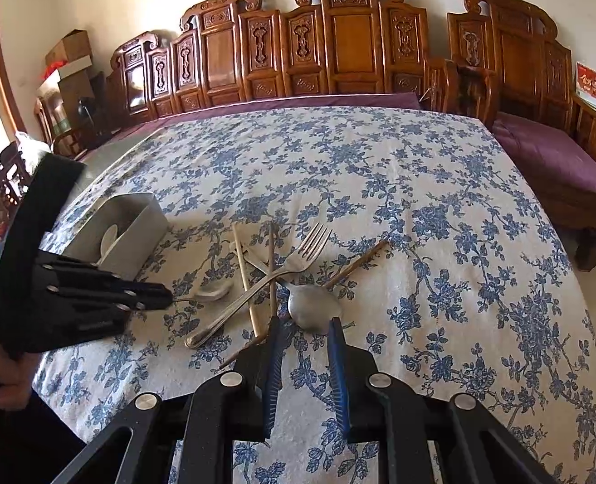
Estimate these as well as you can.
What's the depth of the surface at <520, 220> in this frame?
28.6 cm
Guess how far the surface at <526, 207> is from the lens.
30.4 cm
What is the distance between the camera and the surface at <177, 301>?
27.2 cm
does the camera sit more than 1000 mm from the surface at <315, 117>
no
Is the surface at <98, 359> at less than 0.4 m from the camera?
yes
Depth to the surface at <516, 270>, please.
23.4 cm
